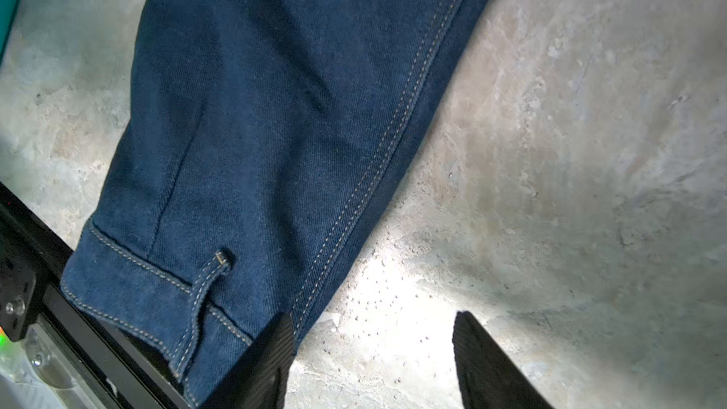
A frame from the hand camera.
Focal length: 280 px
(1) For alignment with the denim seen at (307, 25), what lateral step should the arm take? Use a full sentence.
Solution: The arm's lateral step to align the jaws with the denim is 1.3 inches to the left.
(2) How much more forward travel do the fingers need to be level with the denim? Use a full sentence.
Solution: Moving straight along its axis, the tool tip reaches the level of the denim after 4.6 inches.
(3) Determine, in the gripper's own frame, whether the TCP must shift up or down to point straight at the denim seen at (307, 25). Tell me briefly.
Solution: Move the gripper up.
